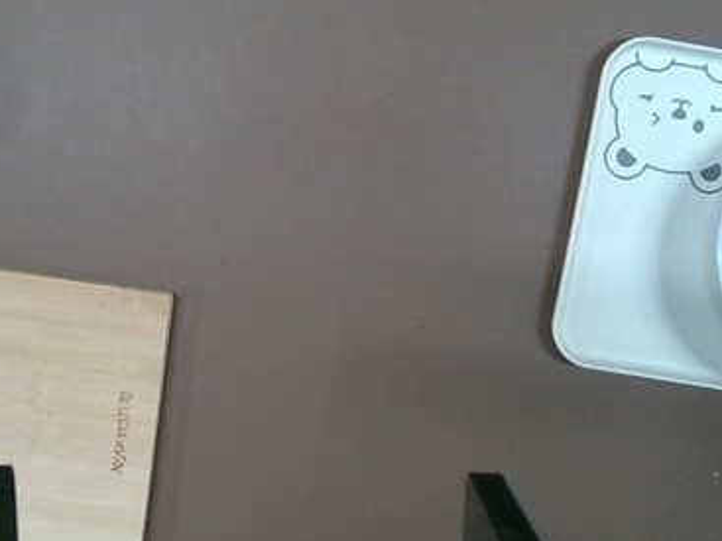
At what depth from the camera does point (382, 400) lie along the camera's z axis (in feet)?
2.087

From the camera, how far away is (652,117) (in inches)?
24.35

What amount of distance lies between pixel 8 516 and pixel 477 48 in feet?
1.757

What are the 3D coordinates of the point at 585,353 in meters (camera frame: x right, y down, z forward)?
(0.179, 0.066, 0.638)

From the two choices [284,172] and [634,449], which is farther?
[634,449]

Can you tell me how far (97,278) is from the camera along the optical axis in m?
0.603

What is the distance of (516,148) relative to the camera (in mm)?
617

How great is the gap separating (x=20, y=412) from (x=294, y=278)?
24.7cm

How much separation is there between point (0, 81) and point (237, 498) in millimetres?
391

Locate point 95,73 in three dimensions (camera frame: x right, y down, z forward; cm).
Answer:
(-21.1, -15.6, 58.2)

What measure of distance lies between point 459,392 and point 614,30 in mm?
314

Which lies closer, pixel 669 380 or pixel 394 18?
pixel 394 18

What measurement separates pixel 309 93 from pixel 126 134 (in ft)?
0.491

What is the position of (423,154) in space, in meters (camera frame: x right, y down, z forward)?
(0.049, -0.093, 0.612)

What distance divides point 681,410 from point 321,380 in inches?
11.65

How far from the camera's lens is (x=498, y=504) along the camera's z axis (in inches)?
5.48

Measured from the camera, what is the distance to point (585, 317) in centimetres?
63.5

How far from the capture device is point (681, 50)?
0.613m

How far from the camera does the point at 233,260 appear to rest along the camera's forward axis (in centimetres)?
61.1

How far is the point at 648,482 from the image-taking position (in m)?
0.661
